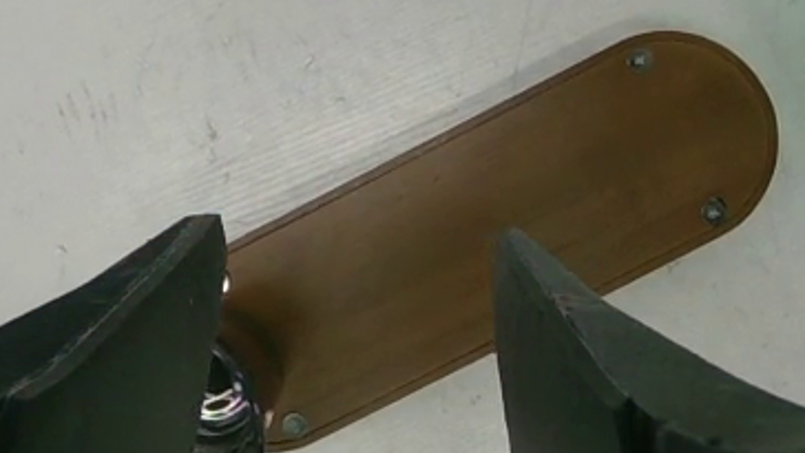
In the gripper's forward direction, the gap from the tips to the dark brown wooden tray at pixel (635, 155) measures 168 millimetres.
To line up with the dark brown wooden tray, the gripper must shift right.
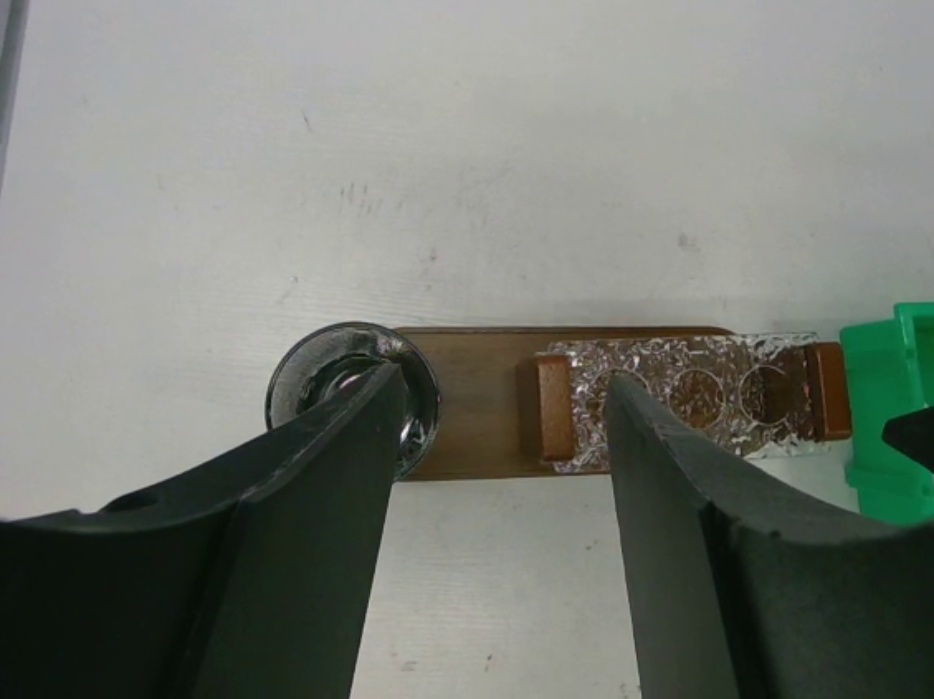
In the gripper's forward direction, the gap from the tips to the brown block at pixel (827, 372) measures 138 millimetres.
To line up with the brown block at pixel (827, 372), the gripper must shift right.
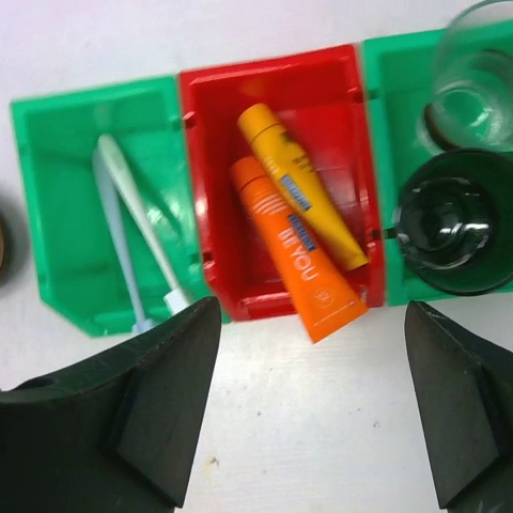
In the gripper's forward direction, the gap from the tips to the cup at pixel (510, 61) measures 185 millimetres.
To line up with the white toothbrush at pixel (177, 299), the gripper must shift left.
